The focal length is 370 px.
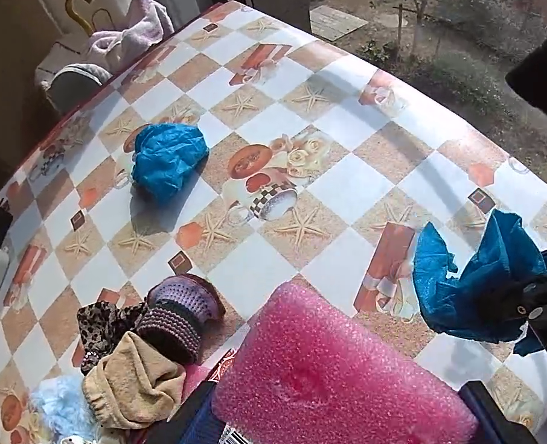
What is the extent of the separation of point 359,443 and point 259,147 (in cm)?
36.4

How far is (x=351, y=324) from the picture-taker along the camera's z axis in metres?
0.099

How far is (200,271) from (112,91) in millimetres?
376

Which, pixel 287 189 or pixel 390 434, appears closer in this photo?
pixel 390 434

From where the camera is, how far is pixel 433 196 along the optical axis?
34.5 centimetres

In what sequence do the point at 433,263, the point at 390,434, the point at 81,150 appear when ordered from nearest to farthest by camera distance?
the point at 390,434, the point at 433,263, the point at 81,150

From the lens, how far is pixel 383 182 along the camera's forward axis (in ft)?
1.192

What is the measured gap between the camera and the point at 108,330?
0.988 ft

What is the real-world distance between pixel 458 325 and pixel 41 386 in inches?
14.47

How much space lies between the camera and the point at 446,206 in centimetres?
33.6

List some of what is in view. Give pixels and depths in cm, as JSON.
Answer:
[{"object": "table", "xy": [398, 133], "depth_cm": 39.0}]

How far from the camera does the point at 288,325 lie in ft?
0.314

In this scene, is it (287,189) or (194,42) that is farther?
(194,42)

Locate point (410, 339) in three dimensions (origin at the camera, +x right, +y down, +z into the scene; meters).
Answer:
(0.114, 0.098, 0.285)

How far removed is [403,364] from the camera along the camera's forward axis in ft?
0.303

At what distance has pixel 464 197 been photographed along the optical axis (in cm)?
33.6

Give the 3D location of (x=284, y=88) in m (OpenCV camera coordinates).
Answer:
(0.009, -0.173, 0.458)

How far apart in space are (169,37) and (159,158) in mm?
352
